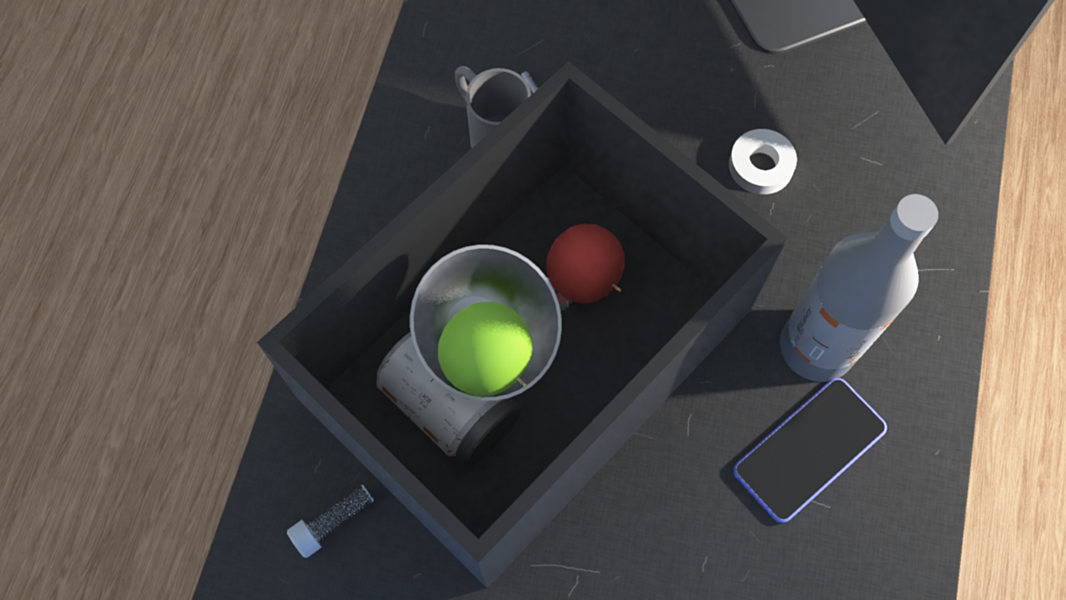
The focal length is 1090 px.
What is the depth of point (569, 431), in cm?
104.7
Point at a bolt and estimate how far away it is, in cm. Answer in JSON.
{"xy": [312, 532], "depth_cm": 99.0}
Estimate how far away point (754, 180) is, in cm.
112.7
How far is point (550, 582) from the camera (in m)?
0.998
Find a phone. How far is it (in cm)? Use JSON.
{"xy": [809, 450], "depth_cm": 103.4}
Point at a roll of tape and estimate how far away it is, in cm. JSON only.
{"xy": [766, 146], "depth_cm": 114.7}
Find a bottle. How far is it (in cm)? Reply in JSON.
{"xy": [857, 293], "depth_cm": 88.5}
